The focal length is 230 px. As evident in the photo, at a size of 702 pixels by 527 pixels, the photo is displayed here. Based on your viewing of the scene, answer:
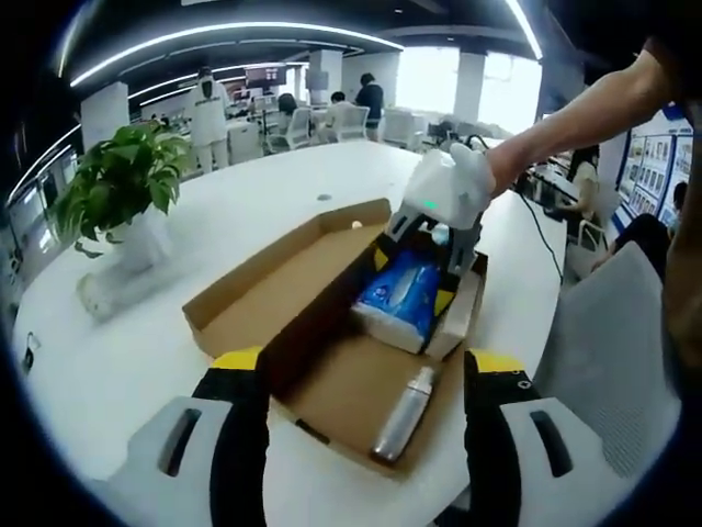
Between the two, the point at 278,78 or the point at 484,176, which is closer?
the point at 484,176

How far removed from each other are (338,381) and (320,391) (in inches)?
0.94

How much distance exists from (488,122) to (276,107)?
13.120 ft

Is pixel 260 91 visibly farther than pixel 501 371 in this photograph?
Yes

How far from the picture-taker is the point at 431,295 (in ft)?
0.930

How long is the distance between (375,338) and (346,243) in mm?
148

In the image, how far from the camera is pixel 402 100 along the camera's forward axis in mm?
4698

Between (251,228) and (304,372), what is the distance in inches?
13.93

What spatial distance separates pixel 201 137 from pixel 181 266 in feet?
7.841

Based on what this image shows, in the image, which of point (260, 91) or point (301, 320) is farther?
point (260, 91)

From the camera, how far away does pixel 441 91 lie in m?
4.006

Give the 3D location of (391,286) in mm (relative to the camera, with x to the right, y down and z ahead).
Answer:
(37, 39, 286)

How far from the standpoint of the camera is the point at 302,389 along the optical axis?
0.736 feet

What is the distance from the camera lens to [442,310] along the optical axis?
0.270m

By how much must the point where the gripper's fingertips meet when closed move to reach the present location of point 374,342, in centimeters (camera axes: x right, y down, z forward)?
(2.0, 6.1, 15.9)

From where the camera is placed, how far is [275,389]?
0.205 meters

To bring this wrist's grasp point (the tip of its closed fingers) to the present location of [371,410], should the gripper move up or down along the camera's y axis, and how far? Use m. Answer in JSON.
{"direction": "down", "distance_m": 0.117}

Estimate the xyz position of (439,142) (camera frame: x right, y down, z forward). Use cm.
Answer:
(148.8, -214.0, 388.4)

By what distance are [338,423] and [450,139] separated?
4.622m

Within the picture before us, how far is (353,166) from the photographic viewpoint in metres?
0.840

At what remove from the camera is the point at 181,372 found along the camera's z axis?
0.209m

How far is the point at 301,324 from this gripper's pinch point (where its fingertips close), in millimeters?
109

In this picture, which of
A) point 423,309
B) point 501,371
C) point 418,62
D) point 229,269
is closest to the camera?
point 501,371

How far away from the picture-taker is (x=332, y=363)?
0.837 feet

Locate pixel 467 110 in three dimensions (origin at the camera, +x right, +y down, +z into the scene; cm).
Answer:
(225.5, -304.7, 384.2)

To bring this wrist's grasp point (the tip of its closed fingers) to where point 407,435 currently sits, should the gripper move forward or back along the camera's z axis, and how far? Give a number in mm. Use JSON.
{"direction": "forward", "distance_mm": 44}

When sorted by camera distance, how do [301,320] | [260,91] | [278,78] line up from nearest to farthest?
[301,320]
[278,78]
[260,91]
